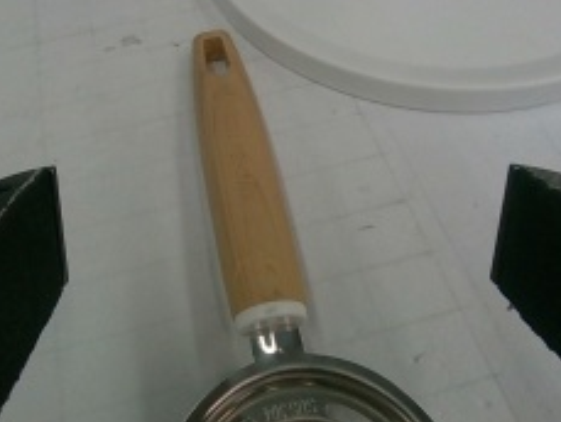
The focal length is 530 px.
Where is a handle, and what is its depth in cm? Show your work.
Location: (256, 249)
Endpoints: (206, 187), (275, 172)
Size in the image = sqrt((275 - 206)^2 + (187 - 172)^2) = 71 px
Actual size ≈ 2.2 cm
Depth = focal length * actual size / size in the image = 530 * 2.2 / 71 = 16.4 cm
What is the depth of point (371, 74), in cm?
19.5
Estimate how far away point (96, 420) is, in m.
0.146
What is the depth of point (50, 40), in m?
0.234
